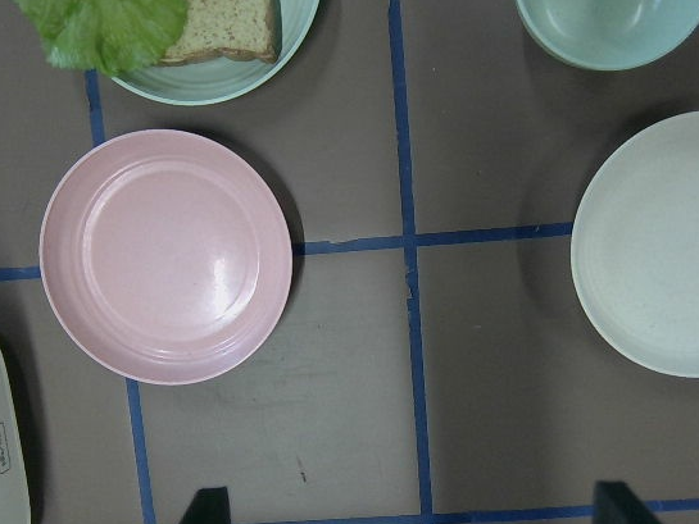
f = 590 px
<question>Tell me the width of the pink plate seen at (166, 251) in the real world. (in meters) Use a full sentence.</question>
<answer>Edge to edge, the pink plate seen at (166, 251) spans 0.199 meters.</answer>
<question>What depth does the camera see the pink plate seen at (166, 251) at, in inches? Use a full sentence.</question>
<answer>The range from the camera to the pink plate seen at (166, 251) is 19.1 inches.</answer>
